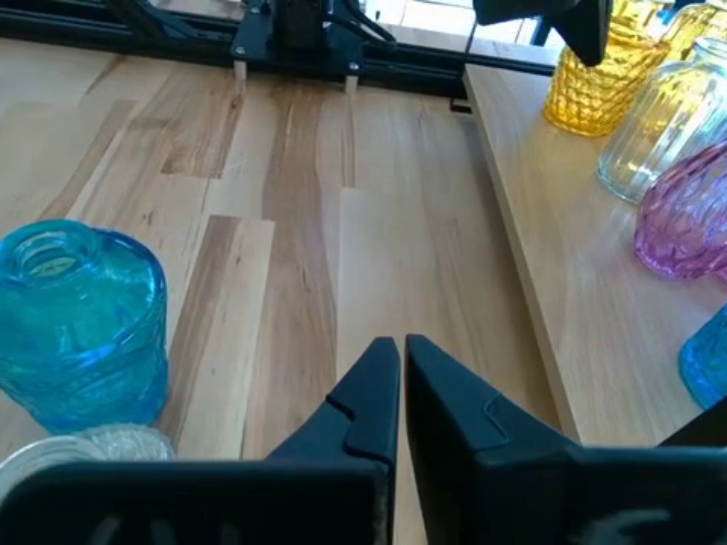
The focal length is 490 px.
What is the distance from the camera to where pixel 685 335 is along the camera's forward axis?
0.260 metres

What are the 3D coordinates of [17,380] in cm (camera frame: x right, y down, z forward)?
(-11.7, 3.7, 16.3)

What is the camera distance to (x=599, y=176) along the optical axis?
0.358 m

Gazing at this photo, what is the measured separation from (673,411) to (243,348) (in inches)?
8.31

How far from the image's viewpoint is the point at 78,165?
1.139 ft

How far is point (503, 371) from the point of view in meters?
0.282

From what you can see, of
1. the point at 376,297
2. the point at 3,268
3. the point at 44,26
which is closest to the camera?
the point at 3,268

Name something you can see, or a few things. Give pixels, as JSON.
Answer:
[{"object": "clear ribbed vase", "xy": [685, 105]}]

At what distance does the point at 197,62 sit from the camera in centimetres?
48.1

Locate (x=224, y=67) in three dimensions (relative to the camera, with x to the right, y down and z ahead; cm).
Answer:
(-13.7, -20.3, 48.2)

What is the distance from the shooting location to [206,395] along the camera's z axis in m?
0.242

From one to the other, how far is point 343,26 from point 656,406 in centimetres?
44.0

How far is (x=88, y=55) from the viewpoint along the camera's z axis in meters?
0.461

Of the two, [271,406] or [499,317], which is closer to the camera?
[271,406]

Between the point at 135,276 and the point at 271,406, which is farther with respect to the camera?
the point at 271,406

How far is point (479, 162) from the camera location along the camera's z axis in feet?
1.419

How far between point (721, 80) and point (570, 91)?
0.387 feet

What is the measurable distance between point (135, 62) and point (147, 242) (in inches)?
10.10
